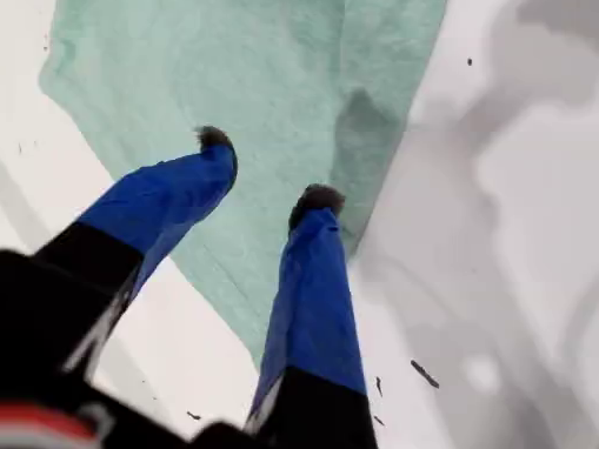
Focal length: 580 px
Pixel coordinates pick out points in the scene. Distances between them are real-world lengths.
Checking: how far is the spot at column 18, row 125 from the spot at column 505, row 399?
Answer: 375 mm.
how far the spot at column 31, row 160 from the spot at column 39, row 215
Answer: 41 mm.
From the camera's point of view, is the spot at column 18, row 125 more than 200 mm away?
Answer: Yes.
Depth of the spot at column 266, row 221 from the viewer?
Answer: 300 mm.
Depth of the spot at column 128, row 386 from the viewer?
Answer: 386 mm.
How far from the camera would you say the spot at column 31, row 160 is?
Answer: 428 mm.
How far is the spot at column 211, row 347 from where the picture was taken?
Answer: 342 mm.
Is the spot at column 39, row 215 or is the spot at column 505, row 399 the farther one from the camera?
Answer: The spot at column 39, row 215.
